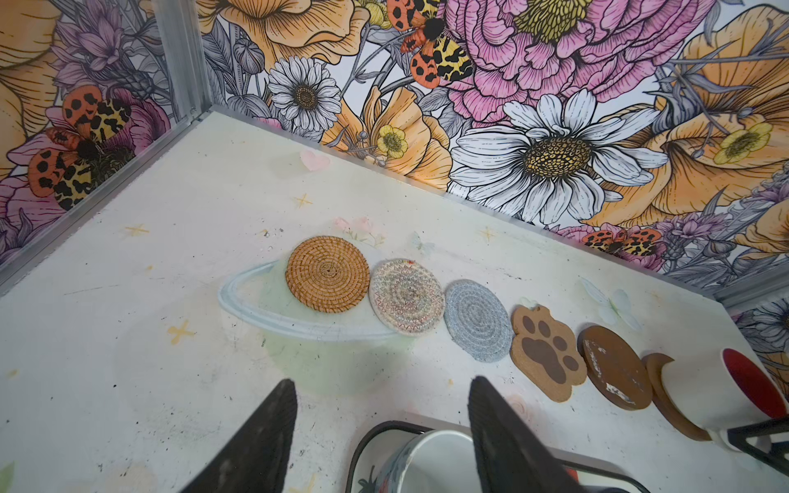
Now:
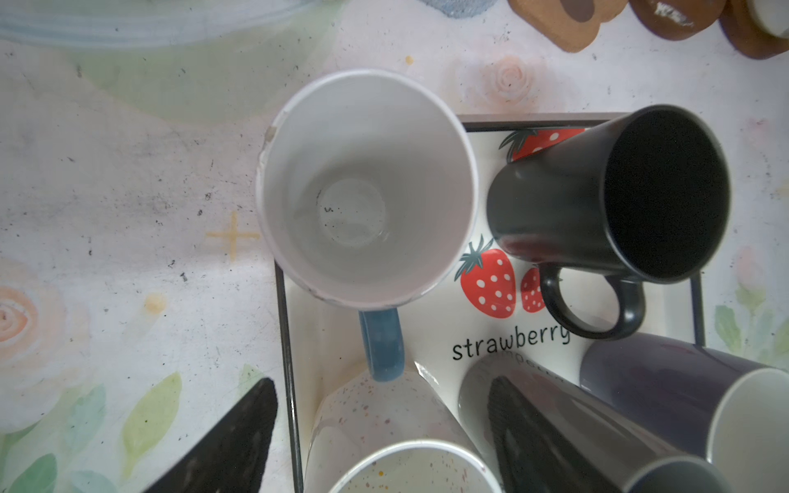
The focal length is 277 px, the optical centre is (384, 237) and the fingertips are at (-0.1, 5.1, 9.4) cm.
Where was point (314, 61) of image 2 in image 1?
[393, 368]
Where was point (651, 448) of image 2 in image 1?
out of view
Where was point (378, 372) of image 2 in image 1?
out of view
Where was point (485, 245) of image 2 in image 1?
out of view
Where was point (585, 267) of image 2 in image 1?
out of view
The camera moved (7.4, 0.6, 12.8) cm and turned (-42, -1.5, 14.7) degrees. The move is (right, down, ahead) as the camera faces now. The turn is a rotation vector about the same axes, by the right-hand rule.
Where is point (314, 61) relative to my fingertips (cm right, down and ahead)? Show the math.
In image 1: (393, 368)
Lens distortion: small
Without the rotation = (393, 368) rotated by (42, 1.5, -14.7) degrees = (405, 149)
Disparity in x = 405 − 314 = 91 px
Pixels from centre = 405 − 384 = 21 px
Depth = (focal length × move right − pixels from centre × move ahead) / disparity = (277 × 7.4 − 21 × 12.8) / 91 = (2049.8 − 268.8) / 91 = 1781 / 91 = 19.6 cm
Right of the camera ≈ -5.0 cm
Down from the camera ≈ -11.6 cm
Offset = (right, down, depth) − fingertips = (-5.0, -11.6, 19.6) − (-0.1, 5.1, 9.4) = (-4.9, -16.7, 10.2) cm
Between the fingers? no
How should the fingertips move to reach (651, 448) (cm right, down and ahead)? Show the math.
In image 1: out of view, so can't triangulate
Depth by eye ≈ 11.6 cm
Right of the camera ≈ 11.2 cm
Down from the camera ≈ 8.3 cm
Offset = (right, down, depth) − fingertips = (11.2, 8.3, 11.6) − (-0.1, 5.1, 9.4) = (11.3, 3.2, 2.2) cm
Between the fingers? no
